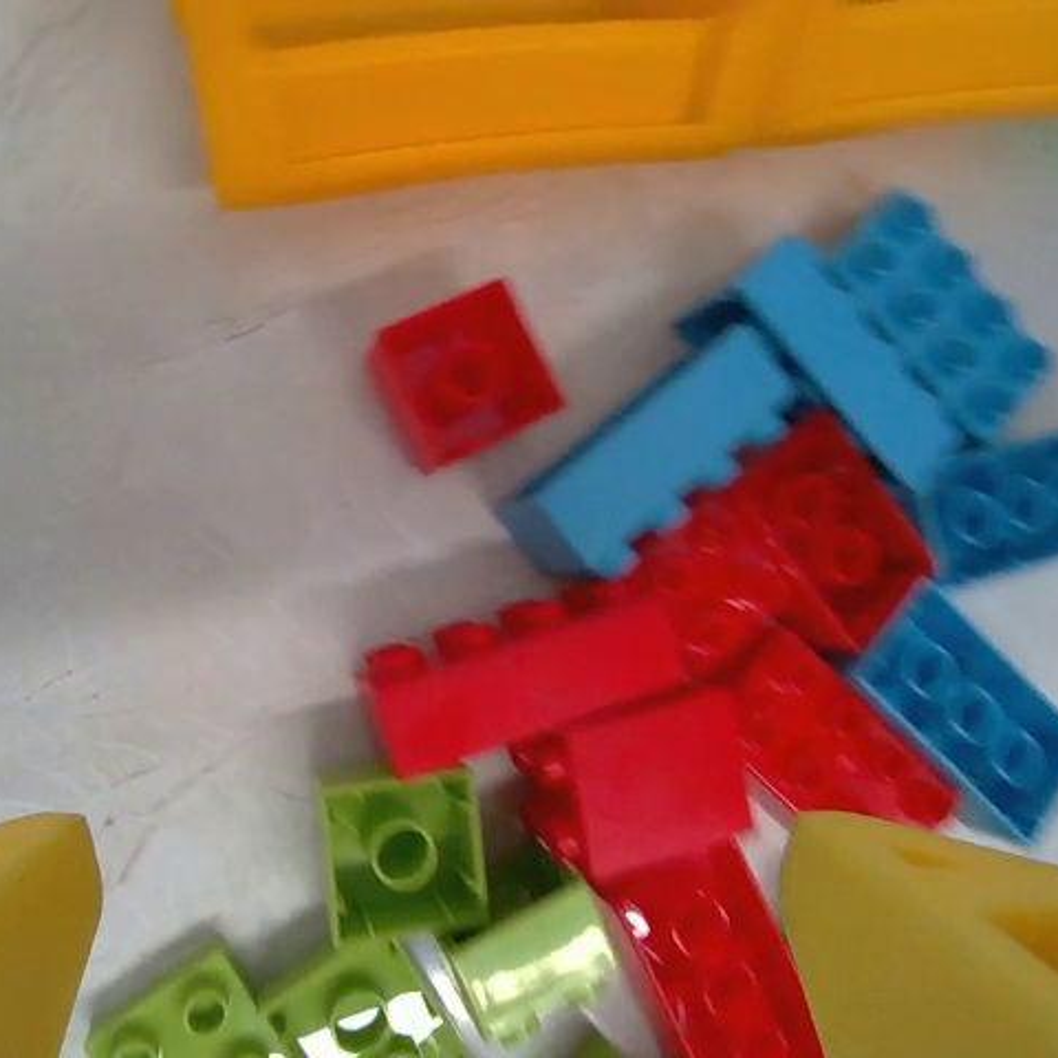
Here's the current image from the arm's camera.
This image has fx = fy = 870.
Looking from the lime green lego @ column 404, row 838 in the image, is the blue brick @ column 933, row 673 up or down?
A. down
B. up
B.
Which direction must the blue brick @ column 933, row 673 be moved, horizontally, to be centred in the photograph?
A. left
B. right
A.
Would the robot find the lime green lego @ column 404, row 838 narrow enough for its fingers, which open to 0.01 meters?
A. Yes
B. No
B.
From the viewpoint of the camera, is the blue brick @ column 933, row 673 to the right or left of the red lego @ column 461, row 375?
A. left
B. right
B.
